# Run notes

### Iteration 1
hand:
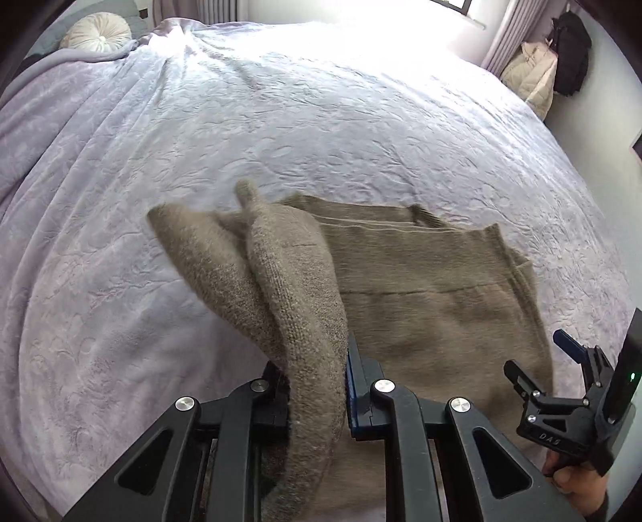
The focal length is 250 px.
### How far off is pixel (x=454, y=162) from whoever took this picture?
Approximately 32.6 cm


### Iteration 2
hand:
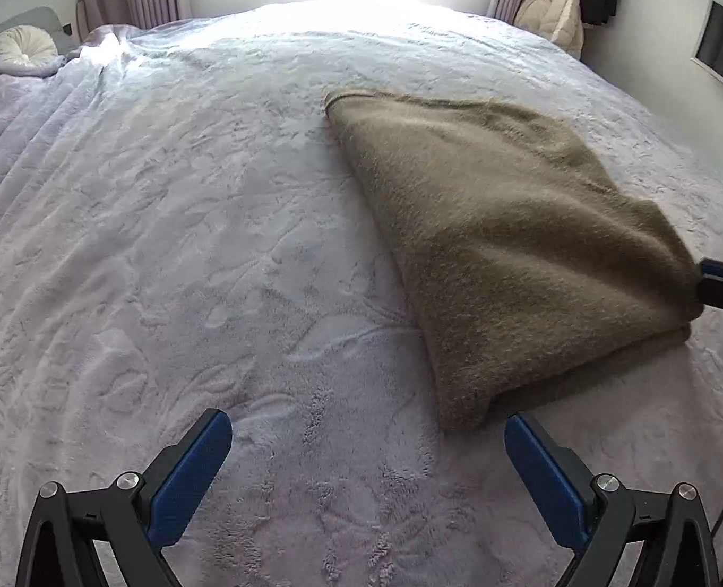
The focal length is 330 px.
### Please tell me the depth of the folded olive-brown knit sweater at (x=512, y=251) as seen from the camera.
Approximately 15.3 cm

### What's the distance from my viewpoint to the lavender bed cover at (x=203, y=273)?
Approximately 17.7 cm

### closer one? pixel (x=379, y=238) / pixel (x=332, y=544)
Pixel (x=332, y=544)

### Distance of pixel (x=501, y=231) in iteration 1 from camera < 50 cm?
Yes

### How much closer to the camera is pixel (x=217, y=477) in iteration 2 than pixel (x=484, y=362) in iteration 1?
7.6 cm

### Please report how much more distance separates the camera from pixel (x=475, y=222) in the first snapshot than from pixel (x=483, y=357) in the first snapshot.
Approximately 8.5 cm

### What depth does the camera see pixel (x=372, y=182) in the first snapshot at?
Approximately 28.4 cm

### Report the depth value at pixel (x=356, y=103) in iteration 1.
Approximately 36.1 cm

